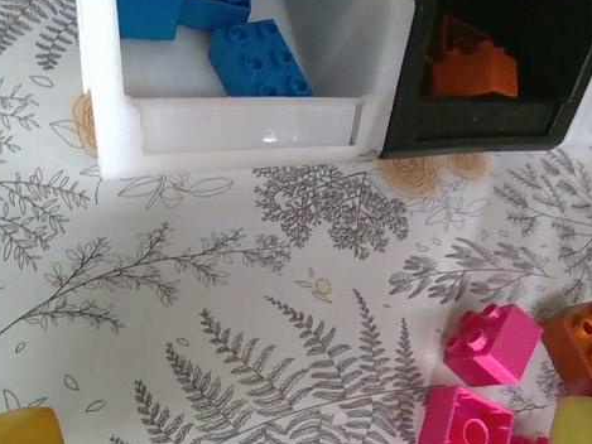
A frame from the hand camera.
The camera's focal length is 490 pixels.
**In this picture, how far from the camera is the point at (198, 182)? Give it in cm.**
Approximately 22 centimeters.

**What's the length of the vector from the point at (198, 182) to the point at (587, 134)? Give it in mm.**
The distance is about 220 millimeters.

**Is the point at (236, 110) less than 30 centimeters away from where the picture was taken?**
Yes

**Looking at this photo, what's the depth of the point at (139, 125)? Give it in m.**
That's 0.17 meters.

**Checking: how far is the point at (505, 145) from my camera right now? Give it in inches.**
I'd say 10 inches.

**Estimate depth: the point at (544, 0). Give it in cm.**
About 27 centimeters.

